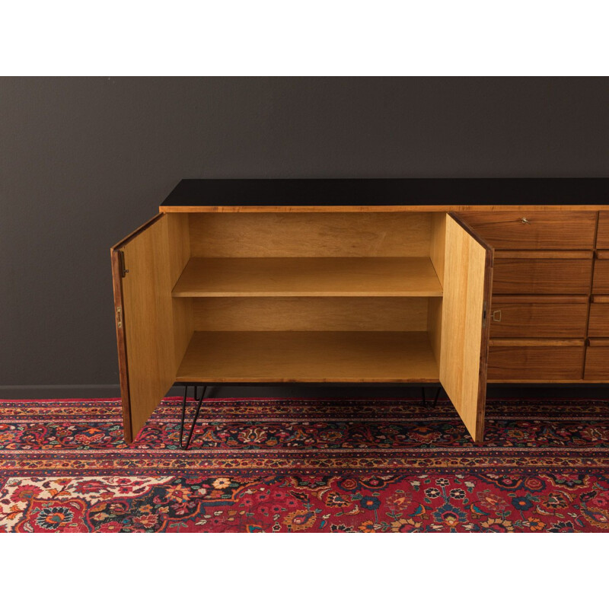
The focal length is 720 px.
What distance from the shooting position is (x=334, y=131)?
136 inches

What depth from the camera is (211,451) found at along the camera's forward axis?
3246 millimetres

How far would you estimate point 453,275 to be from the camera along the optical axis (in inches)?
112

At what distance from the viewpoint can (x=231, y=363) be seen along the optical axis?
3293 mm

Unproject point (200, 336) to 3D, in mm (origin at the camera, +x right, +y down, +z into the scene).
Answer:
(-516, 157, 3598)

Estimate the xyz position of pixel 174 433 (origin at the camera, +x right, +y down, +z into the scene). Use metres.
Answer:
(-0.61, 0.61, 3.41)

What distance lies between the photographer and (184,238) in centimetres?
339

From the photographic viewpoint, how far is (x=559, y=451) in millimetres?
3223

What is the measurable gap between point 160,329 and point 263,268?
0.68 m

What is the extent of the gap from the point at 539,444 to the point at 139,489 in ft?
5.81

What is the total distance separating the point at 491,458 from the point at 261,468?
100 cm

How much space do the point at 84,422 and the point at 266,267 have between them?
1181 millimetres

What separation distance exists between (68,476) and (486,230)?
80.1 inches

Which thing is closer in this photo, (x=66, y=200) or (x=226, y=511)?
(x=226, y=511)

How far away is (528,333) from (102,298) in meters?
2.07

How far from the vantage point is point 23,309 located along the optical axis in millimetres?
3668

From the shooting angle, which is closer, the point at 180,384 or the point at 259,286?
the point at 259,286

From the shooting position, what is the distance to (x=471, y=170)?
350cm

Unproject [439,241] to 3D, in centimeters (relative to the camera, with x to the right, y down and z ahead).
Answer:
(59, -28, 318)

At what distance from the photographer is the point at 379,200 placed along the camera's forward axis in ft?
9.93

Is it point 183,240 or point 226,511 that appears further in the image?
point 183,240
